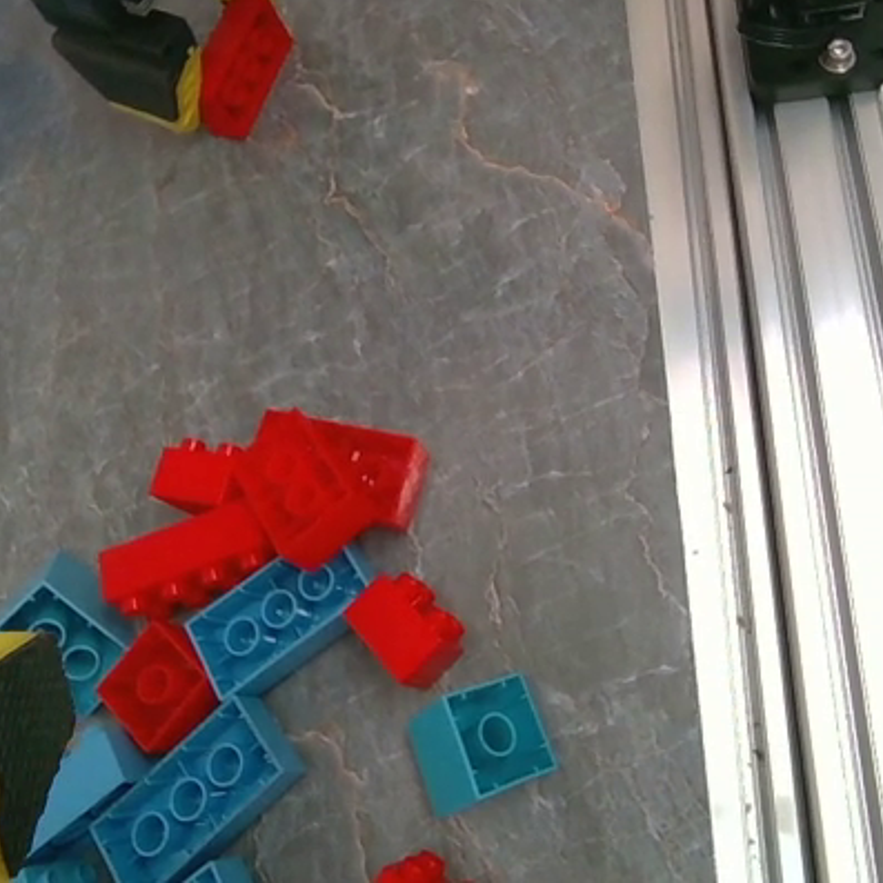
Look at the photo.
[request] Which way, left or right in the camera's view, would the light blue brick located at (105, 761) move if kicked on the side turned away from the light blue lego located at (481, 743)?
[1] right
[2] left
[reply] 1
[request] Which side of the light blue brick located at (105, 761) is the inner side, facing the light blue lego located at (481, 743), in the image, right or left?
[1] right
[2] left
[reply] 1
